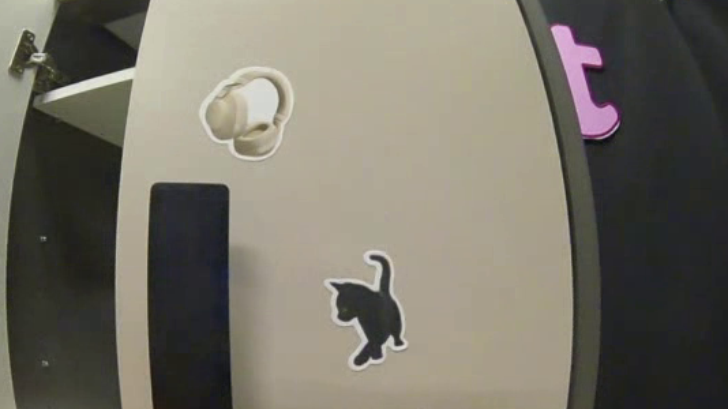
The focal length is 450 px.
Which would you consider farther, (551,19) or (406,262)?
(551,19)

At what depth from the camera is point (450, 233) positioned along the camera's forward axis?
217 mm

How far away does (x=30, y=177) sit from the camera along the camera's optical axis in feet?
1.212

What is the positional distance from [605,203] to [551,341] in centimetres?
52.3

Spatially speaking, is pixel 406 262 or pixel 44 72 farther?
pixel 44 72

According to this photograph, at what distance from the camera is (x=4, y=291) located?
31.5 centimetres

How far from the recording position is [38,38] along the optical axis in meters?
0.353

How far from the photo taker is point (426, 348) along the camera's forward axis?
20.4 centimetres

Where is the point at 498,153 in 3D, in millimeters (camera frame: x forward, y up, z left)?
(228, 32, -73)

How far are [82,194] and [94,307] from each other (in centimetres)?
16.9

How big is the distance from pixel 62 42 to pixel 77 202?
0.231 meters

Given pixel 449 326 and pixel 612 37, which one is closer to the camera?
pixel 449 326

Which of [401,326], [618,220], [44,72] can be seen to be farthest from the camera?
[618,220]

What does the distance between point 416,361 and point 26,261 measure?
414 mm

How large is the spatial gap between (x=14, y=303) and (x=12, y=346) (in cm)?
5.4

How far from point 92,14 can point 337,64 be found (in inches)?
16.70

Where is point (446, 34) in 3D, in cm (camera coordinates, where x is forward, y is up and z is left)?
(24.2, 11.5, -5.2)

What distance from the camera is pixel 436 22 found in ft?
0.797

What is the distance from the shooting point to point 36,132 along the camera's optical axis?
1.241 feet

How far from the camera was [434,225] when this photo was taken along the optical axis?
21.7 centimetres

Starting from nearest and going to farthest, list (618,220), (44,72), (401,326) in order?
(401,326), (44,72), (618,220)

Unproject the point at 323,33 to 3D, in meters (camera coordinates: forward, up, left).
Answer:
(0.237, 0.114, 0.021)

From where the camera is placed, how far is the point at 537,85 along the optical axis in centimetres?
23.7
